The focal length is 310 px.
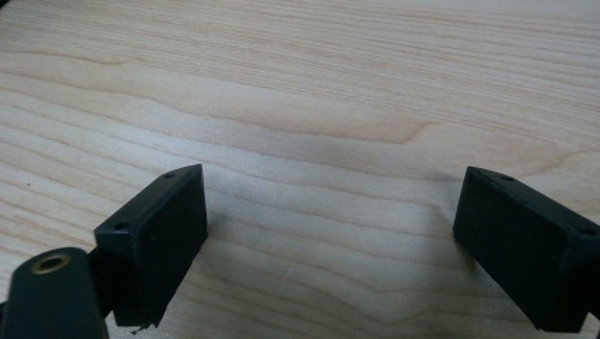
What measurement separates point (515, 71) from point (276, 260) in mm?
128

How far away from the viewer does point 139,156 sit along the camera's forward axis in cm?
11.4

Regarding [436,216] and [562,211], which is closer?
[562,211]

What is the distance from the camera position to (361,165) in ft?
0.365

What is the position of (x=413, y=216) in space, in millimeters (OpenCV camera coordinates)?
(38, 16, 103)

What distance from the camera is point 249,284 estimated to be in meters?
0.093

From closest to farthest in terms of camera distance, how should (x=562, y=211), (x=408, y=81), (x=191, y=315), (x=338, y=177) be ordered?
1. (x=562, y=211)
2. (x=191, y=315)
3. (x=338, y=177)
4. (x=408, y=81)

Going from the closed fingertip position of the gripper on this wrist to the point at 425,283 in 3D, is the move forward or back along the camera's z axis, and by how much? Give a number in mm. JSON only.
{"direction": "back", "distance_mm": 20}

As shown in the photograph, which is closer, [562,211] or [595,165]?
[562,211]

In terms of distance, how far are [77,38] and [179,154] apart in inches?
3.42

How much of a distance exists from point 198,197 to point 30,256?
2.46 inches

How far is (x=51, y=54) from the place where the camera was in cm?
13.9

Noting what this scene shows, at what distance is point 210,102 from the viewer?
0.125 meters

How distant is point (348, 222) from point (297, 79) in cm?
6.5

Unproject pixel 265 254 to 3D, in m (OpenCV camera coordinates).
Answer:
(-0.011, 0.027, 0.097)

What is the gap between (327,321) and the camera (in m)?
0.088

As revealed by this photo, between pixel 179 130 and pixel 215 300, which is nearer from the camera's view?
pixel 215 300

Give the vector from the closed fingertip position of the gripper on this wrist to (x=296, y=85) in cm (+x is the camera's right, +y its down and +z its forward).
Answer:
(-1.0, -4.2, 1.7)

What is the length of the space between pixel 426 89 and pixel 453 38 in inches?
1.40

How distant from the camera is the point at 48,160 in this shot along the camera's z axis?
0.372ft

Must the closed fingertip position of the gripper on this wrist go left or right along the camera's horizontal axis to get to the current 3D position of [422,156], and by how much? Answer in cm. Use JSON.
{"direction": "right", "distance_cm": 3.7}

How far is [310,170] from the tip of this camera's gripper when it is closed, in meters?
0.008

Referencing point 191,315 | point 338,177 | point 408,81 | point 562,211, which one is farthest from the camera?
point 408,81

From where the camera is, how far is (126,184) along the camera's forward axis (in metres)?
0.109

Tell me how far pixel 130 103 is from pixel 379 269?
0.114 m

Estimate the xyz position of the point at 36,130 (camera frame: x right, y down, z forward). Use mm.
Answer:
(-103, -15, 120)

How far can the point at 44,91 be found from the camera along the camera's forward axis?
12.9cm
